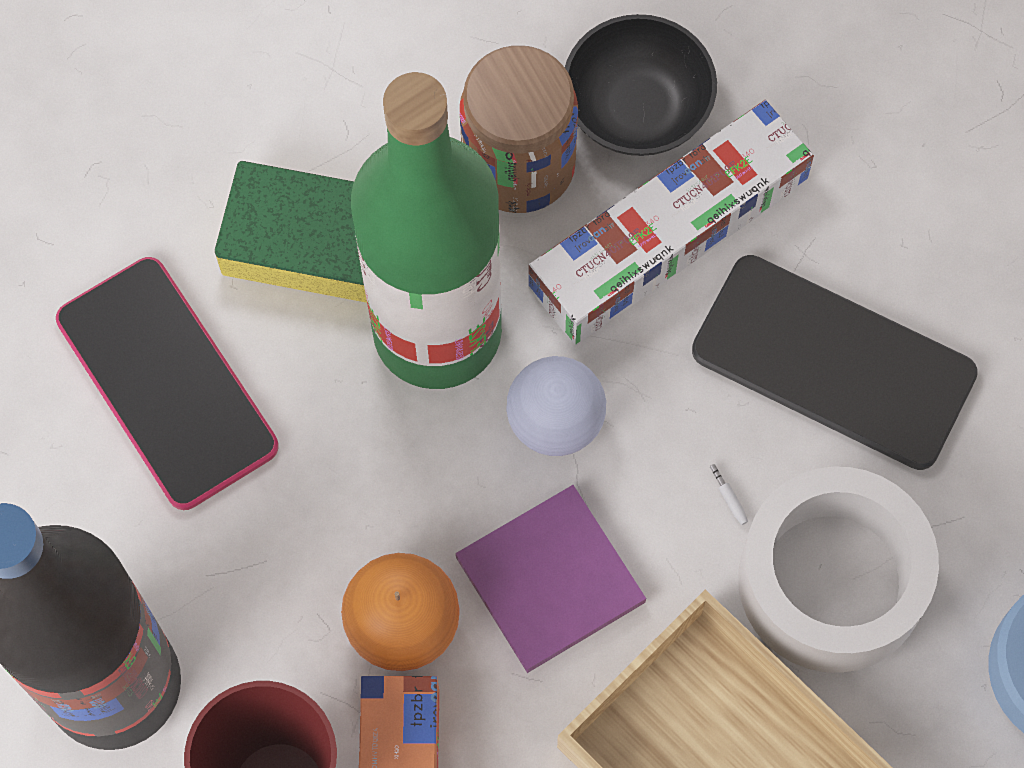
Prompt: How far is the sponge seen at (290, 232) from me, looking through this camera?
Response: approx. 1.39 m

Prompt: distance from camera to point (73, 113)?
Response: approx. 1.45 m

Prompt: Say the depth of the bottle seen at (81, 635).
Response: approx. 1.14 m

